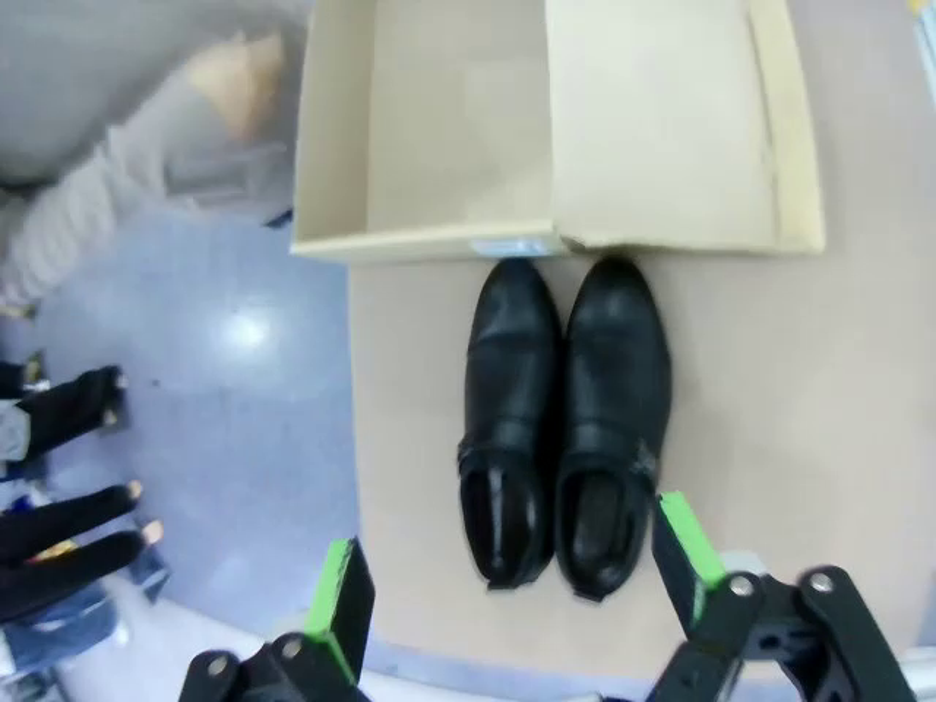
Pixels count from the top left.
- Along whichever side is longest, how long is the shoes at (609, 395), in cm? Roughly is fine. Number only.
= 27
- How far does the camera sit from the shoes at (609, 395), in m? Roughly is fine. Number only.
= 0.39
